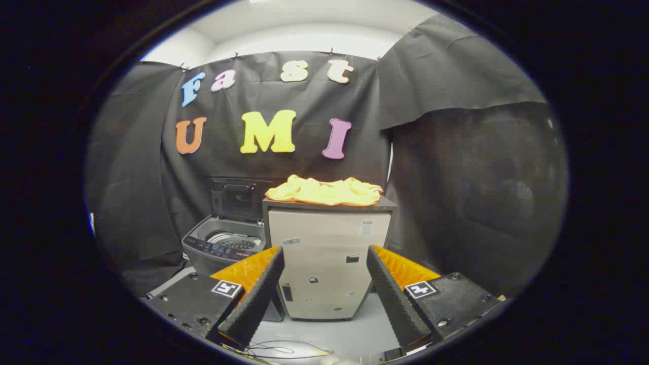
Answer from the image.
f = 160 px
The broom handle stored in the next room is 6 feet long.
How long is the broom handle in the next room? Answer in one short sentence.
The broom handle is 6 feet long.

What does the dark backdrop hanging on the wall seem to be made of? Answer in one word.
Fabric

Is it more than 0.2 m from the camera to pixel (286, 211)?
Yes.

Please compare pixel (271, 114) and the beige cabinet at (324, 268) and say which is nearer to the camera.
The beige cabinet at (324, 268).

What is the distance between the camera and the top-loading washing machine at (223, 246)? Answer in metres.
Around 0.492 m.

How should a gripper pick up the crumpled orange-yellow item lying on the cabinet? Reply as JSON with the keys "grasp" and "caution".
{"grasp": "pinch a raised fold and lift straight up", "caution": "lift slowly so it does not snag or slip off the edge"}

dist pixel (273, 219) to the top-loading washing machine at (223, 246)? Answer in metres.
Around 0.317 m.

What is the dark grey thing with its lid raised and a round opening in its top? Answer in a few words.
A top-loading washing machine

